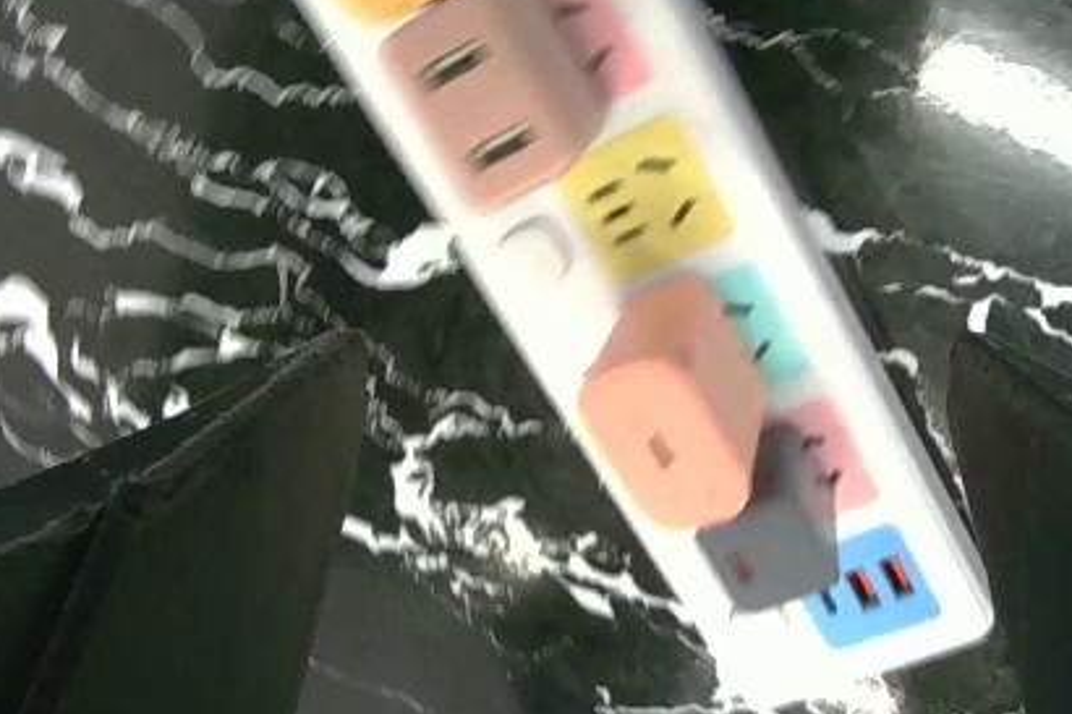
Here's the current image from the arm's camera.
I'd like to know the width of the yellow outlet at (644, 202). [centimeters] 3.2 centimeters.
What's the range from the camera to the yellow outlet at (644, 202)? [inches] 9.7 inches.
